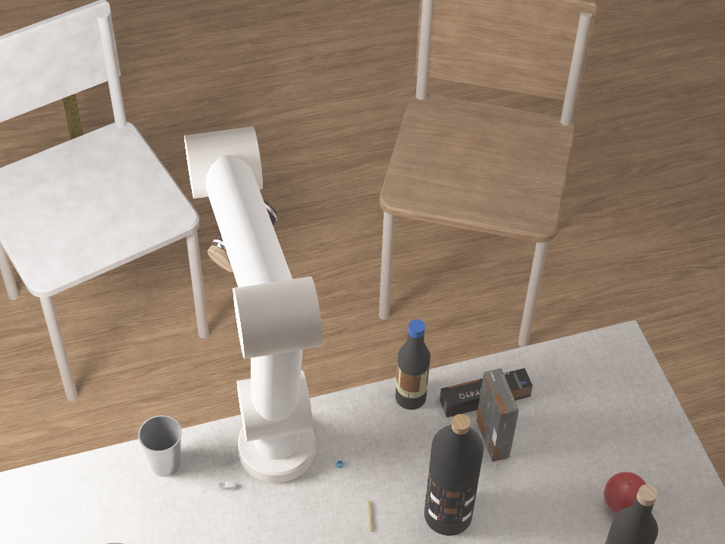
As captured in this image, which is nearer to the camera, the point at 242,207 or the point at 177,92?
the point at 242,207

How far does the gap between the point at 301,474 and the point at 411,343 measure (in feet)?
1.049

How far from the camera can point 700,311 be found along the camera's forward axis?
3679mm

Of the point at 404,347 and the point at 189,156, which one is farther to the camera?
the point at 404,347

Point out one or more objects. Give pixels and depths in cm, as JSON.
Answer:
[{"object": "box", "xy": [497, 415], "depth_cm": 242.8}]

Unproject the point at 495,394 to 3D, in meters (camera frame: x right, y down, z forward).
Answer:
(0.238, 0.221, 2.429)

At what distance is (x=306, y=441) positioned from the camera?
2.510 meters

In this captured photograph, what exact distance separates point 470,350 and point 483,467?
107.3cm

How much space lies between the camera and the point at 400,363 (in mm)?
2503

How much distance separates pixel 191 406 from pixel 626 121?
64.13 inches

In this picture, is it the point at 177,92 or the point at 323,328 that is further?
the point at 177,92

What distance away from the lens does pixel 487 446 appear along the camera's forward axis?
2.543m

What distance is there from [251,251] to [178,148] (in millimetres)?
1991

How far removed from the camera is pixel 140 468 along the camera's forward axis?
2507 millimetres

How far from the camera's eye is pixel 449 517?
2.382 m

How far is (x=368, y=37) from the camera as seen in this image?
4.350 metres

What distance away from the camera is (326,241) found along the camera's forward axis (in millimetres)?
3809

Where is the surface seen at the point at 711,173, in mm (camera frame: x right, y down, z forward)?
(1035, -292, 4003)
